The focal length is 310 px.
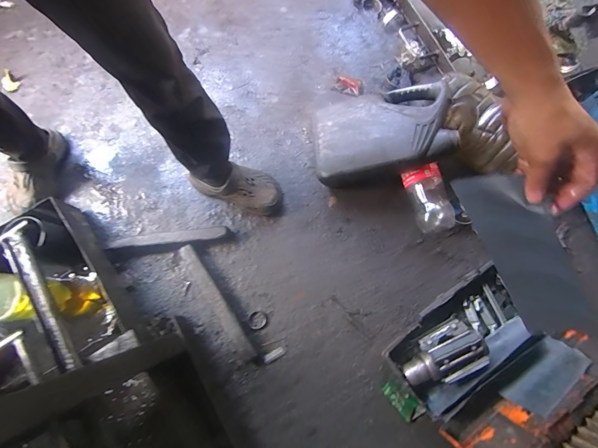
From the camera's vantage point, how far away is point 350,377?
0.734 metres

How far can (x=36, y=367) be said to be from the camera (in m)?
0.569

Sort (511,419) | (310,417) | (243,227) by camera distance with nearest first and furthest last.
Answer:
(511,419) < (310,417) < (243,227)

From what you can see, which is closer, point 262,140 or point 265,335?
point 265,335

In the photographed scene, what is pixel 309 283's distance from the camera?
2.634 ft

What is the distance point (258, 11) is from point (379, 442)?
1.301 m

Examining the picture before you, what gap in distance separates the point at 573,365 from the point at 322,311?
510mm

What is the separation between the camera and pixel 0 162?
929mm

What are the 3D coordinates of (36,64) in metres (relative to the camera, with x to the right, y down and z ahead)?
(-0.865, -0.524, 1.012)

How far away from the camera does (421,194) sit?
2.547 ft

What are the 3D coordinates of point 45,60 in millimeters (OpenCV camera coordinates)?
(-842, -543, 1020)

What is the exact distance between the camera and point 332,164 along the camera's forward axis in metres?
0.773

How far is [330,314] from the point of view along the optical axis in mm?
781

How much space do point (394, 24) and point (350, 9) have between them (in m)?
0.155

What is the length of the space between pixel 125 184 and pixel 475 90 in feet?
3.171

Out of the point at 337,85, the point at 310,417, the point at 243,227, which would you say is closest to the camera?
the point at 310,417

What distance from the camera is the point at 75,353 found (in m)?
0.608

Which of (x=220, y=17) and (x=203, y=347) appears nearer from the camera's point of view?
(x=203, y=347)

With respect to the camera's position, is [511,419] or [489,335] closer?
[511,419]

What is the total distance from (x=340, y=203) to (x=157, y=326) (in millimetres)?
580

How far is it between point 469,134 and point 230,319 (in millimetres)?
757

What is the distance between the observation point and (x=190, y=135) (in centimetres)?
64.0

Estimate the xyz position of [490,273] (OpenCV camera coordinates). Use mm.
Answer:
(463, 120, 743)
